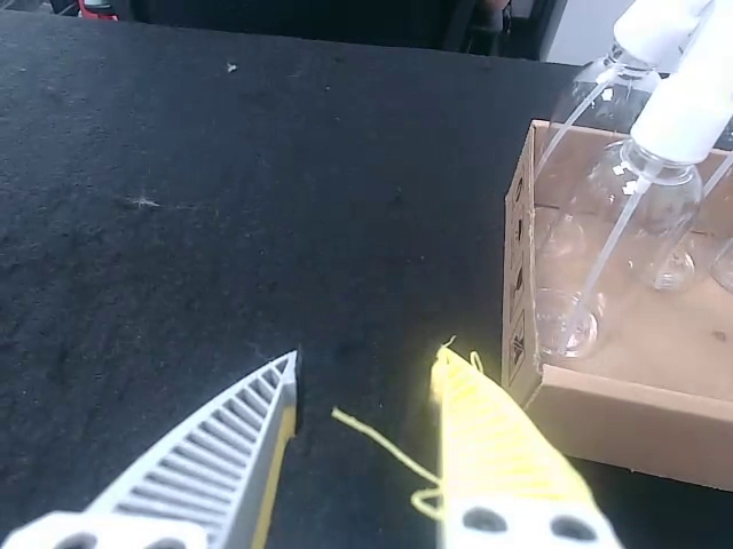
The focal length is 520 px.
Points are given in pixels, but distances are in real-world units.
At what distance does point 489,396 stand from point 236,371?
13.7cm

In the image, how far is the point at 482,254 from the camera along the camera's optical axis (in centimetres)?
26.8

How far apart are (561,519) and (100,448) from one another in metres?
0.179

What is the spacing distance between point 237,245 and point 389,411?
0.116 m

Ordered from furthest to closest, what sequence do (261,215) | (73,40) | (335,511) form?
1. (73,40)
2. (261,215)
3. (335,511)

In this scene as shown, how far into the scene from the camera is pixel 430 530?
0.605ft

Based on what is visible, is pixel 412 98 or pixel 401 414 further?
pixel 412 98

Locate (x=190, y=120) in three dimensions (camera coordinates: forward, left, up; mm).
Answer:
(333, 104, 95)

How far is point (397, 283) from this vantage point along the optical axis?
10.01 inches

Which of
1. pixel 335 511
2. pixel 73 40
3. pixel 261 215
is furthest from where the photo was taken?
pixel 73 40

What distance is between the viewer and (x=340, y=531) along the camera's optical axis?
7.21 inches

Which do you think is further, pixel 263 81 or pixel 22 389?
pixel 263 81

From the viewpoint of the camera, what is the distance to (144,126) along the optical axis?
1.076ft

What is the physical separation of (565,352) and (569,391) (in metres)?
0.071

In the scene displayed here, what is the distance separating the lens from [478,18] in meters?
0.719

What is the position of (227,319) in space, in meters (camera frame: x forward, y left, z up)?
(0.238, 0.058, -0.023)

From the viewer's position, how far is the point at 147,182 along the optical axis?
295 millimetres

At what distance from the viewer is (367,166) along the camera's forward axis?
311mm

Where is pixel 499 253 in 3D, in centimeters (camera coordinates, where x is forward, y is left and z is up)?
(27.0, -7.5, 0.8)

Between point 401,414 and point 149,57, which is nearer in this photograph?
point 401,414

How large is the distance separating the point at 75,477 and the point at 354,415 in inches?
4.15

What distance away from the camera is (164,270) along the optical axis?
255mm

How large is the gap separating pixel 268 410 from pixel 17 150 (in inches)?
11.41
